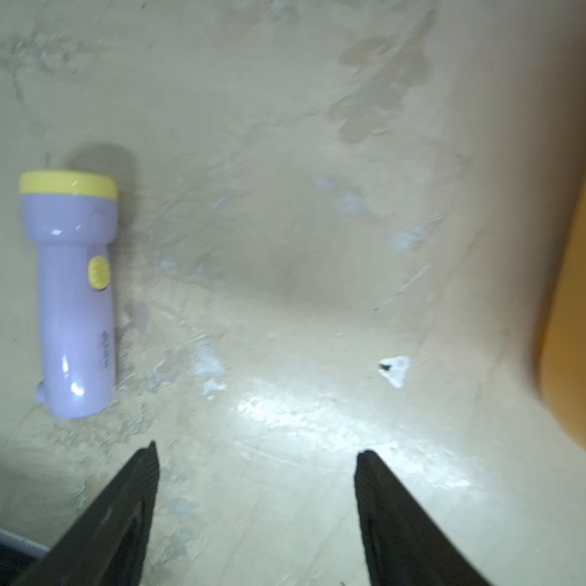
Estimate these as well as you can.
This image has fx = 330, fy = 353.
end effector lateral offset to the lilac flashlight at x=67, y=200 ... Left 9.2 cm
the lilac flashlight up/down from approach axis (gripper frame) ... Up 5.1 cm
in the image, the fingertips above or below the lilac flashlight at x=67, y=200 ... Below
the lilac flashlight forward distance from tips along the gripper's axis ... 9.4 cm
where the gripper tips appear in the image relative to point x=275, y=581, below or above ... Above
